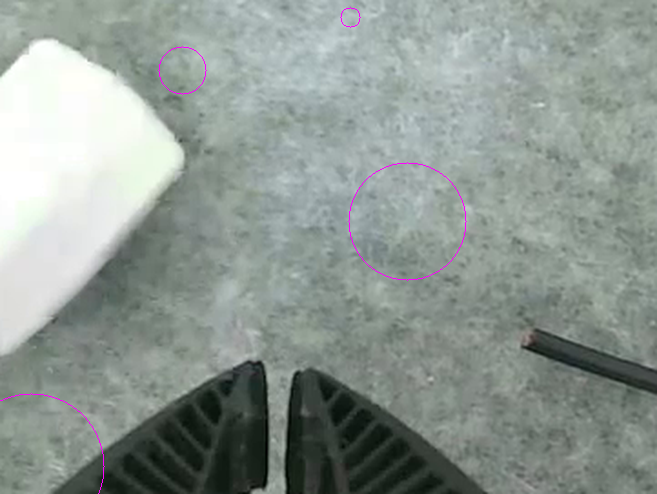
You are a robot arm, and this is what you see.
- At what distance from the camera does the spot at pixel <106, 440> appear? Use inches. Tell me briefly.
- It's 6.2 in away.
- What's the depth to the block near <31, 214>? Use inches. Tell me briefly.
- Around 5.3 in.
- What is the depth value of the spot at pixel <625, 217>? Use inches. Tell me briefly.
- Its depth is about 6.7 in.
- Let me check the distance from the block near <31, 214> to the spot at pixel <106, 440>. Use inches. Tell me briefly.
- I get 1.9 in.
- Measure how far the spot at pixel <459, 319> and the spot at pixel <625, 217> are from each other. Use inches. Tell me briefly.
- Just about 1.6 in.
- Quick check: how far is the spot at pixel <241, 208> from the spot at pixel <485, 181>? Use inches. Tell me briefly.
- Roughly 2.0 in in a straight line.
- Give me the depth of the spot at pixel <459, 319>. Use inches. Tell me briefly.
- It's about 6.5 in away.
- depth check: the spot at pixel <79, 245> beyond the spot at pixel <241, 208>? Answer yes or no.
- no
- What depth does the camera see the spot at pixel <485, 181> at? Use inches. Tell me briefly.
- Maybe 6.6 in.
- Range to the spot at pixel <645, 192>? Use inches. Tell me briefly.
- It's 6.7 in away.
